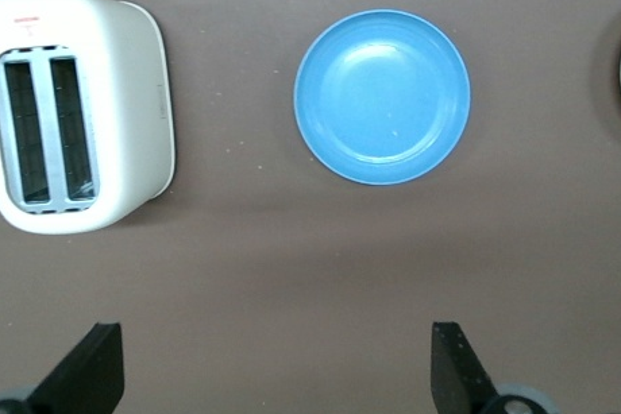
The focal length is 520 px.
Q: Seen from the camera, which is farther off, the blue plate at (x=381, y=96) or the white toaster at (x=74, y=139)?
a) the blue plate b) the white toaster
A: a
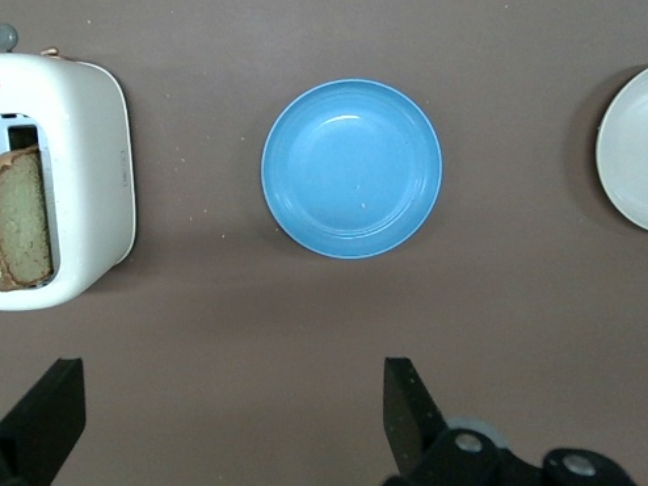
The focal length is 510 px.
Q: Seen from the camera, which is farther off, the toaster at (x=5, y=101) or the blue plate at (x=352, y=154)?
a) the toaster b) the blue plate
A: b
